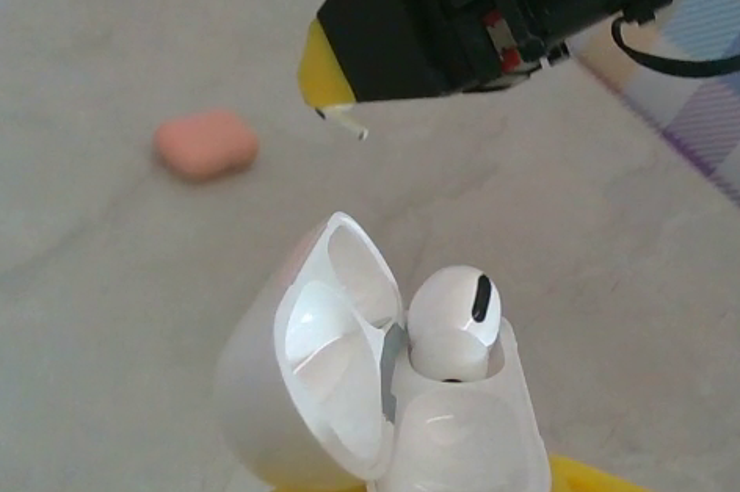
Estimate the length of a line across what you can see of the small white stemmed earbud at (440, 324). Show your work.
True size ~ 1.5 cm
Opposite edges: (408, 324), (499, 324)
Size in the image = 499 - 408 = 91 px
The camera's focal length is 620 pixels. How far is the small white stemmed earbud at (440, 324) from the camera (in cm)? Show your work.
Depth = focal length * true size / size in the image = 620 * 1.5 / 91 = 10.2 cm
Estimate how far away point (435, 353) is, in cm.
9.1
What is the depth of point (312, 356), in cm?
7.1
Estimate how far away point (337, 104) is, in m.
0.24
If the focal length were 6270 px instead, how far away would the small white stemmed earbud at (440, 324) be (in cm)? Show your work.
Depth = focal length * true size / size in the image = 6270 * 1.5 / 91 = 103.4 cm
